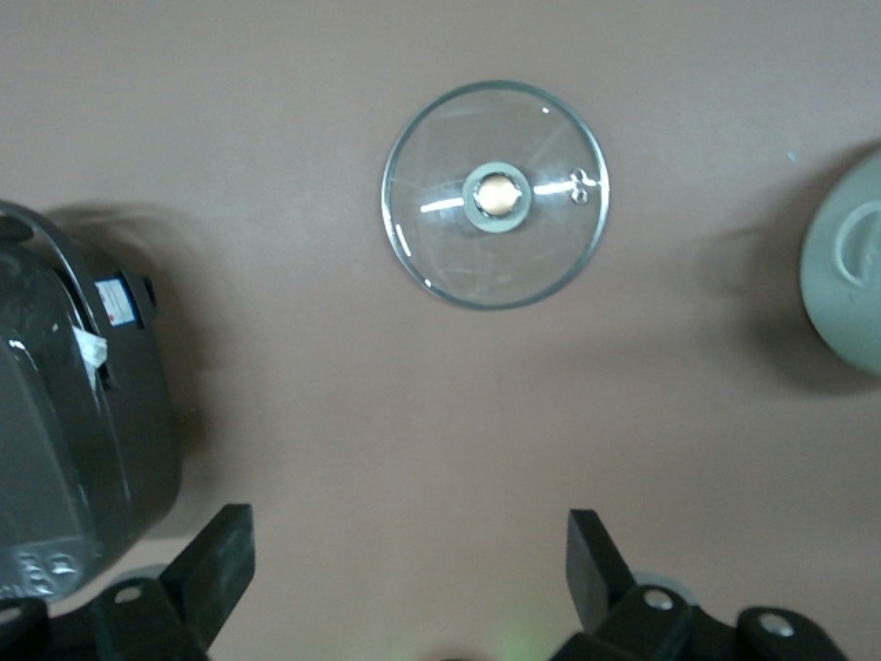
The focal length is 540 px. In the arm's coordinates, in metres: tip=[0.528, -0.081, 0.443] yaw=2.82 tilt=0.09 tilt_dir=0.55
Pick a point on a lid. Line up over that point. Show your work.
Lid: at (497, 179)
Where the gripper would land: (459, 328)
Gap right in the image ≈ 0.042 m
Gap up in the image ≈ 0.155 m
Image right, in the arm's axes = (cos(yaw), sin(yaw)) = (cos(2.82), sin(2.82)) = (-0.949, 0.316)
Image up, in the arm's axes = (-sin(yaw), cos(yaw)) = (-0.316, -0.949)
Move = gap right × image right + gap up × image up = 0.042 × (-0.949, 0.316) + 0.155 × (-0.316, -0.949) = (-0.089, -0.134) m
Target = tip + move = (0.528, -0.081) + (-0.089, -0.134) = (0.439, -0.215) m
Distance to move = √((-0.089)² + (-0.134)²) = 0.161 m
Lined up before the move (within 0.02 m)? 0.161 ≥ 0.02, so no
